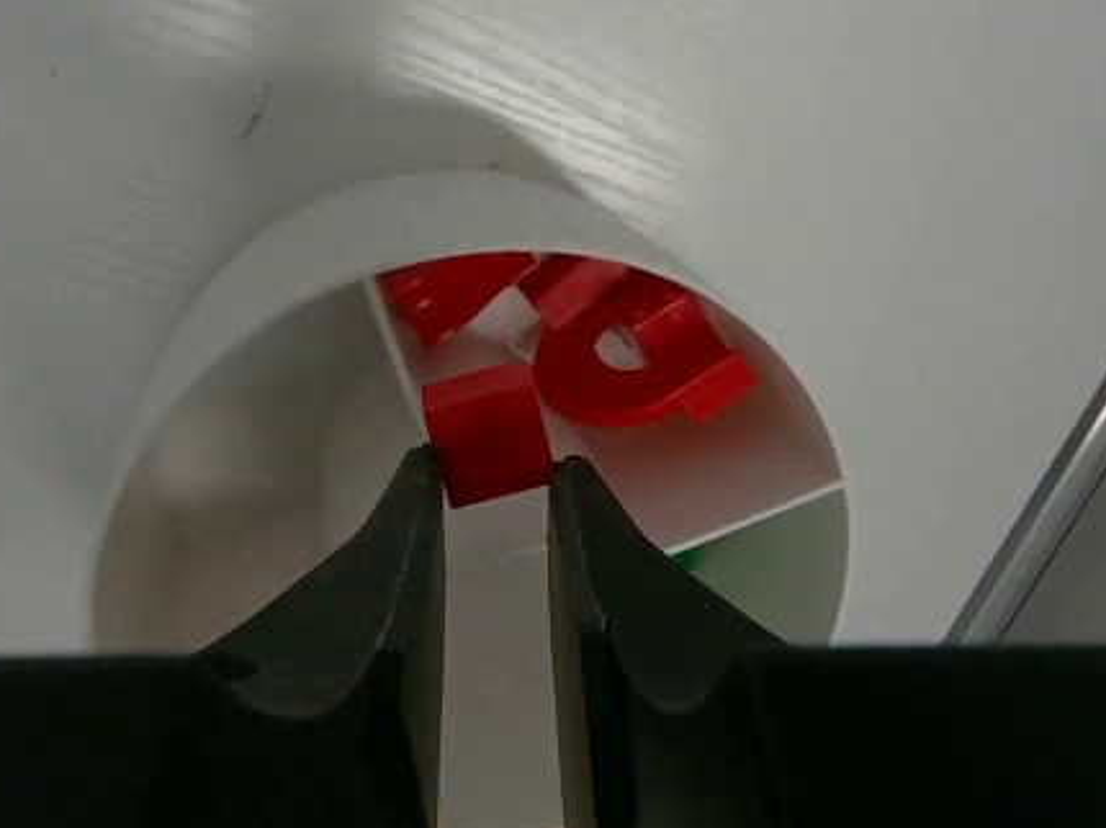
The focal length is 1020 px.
If the tiny red plastic brick seen at (484, 417) slid into the grey metal strip seen at (1032, 533), which way would the grey metal strip seen at (1032, 533) get knocked from the camera's view, right or left?
Options: right | left
right
Is the left half of the image free of the grey metal strip seen at (1032, 533)?
Options: yes | no
yes
